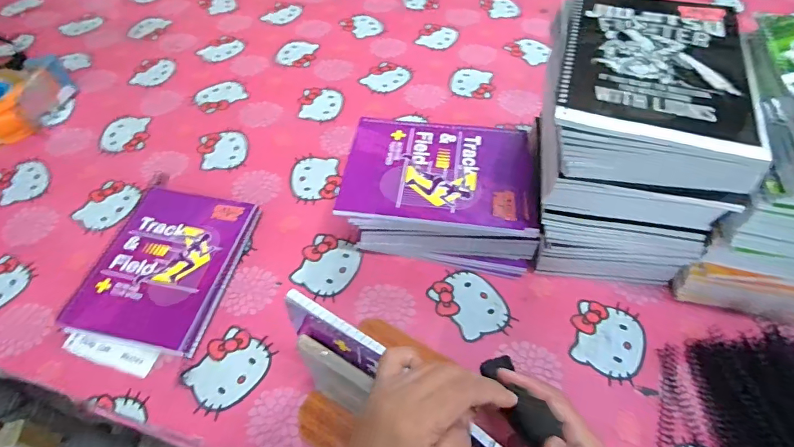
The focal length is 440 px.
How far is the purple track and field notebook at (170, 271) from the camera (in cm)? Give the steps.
Edge pixels: (58, 322), (257, 207)
Actual span ~ 27.2 cm
Apparent span = sqrt((257 - 58)**2 + (322 - 207)**2) = 230 px
Depth = focal length * actual span / apparent span = 440 * 27.2 / 230 = 52.0 cm
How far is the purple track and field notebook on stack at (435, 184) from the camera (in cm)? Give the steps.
Edge pixels: (344, 169), (538, 185)
Actual span ~ 21.9 cm
Apparent span = sqrt((538 - 344)**2 + (185 - 169)**2) = 195 px
Depth = focal length * actual span / apparent span = 440 * 21.9 / 195 = 49.4 cm
